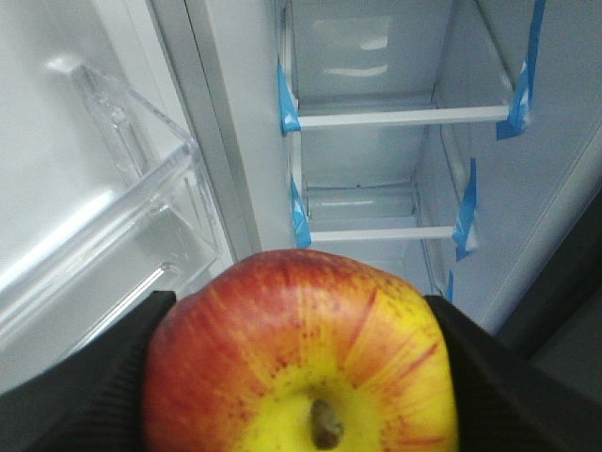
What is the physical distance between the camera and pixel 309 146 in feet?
3.35

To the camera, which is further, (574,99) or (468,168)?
(468,168)

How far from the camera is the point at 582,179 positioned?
17.53 inches

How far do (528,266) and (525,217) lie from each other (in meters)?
0.07

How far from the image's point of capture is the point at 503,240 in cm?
61.2

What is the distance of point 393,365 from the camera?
8.4 centimetres

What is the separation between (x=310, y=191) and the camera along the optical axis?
1132mm

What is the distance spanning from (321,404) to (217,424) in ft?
0.10

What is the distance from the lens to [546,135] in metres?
0.49

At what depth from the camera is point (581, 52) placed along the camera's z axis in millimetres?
424

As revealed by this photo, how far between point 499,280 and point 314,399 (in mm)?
613

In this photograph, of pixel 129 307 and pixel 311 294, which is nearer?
pixel 311 294

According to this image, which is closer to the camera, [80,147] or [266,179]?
[80,147]

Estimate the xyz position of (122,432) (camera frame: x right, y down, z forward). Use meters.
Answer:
(-0.023, 0.029, 0.060)

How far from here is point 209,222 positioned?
22.1cm

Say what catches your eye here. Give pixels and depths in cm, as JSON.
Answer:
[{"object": "apple", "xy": [301, 357], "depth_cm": 8.5}]

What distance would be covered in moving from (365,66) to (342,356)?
2.867 feet

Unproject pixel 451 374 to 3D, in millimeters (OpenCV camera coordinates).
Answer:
(30, 33, 93)
